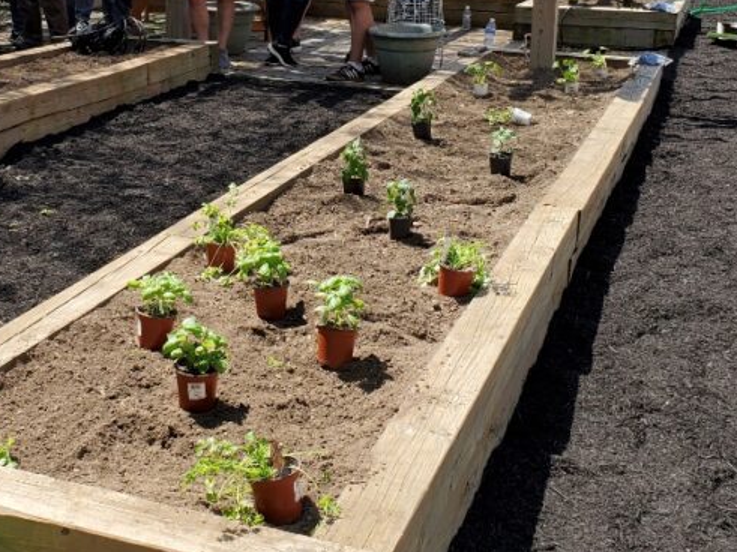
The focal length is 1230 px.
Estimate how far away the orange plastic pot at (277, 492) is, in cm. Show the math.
Opposite edges: (282, 466), (282, 526)
Actual span: about 13.1 cm
Span in pixels = 526 - 466 = 60 px
Distance = focal length * actual span / span in pixels = 1230 * 13.1 / 60 = 268.6 cm
